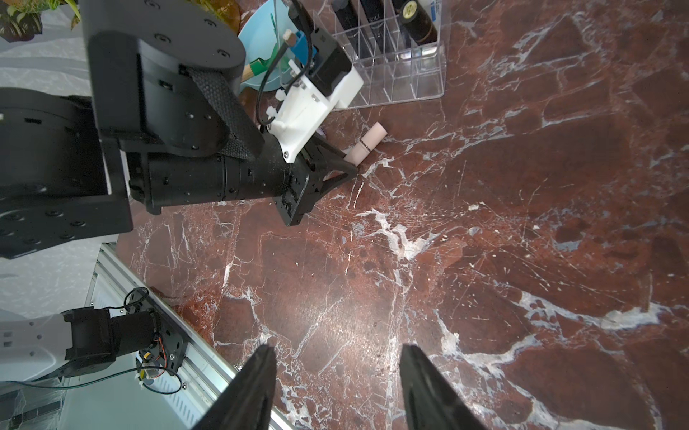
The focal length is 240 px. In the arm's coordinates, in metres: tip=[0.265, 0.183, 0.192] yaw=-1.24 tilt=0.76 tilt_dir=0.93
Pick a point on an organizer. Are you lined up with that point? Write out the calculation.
Organizer: at (403, 72)
Spot straight below the gripper: (419, 291)
Error right in the picture ≈ -0.009 m
Error up in the picture ≈ 0.238 m
Picture right, in the arm's axes = (cos(yaw), sin(yaw)) = (cos(-1.24), sin(-1.24)) = (0.325, -0.946)
Picture up, in the arm's axes = (-sin(yaw), cos(yaw)) = (0.946, 0.325)
Move = error right × picture right + error up × picture up = -0.009 × (0.325, -0.946) + 0.238 × (0.946, 0.325) = (0.222, 0.086) m
Target = tip + move = (0.265, 0.183) + (0.222, 0.086) = (0.487, 0.269) m
Length of the move = √(0.222² + 0.086²) = 0.238 m
Lined up (within 0.02 m)? 0.238 ≥ 0.02, so no
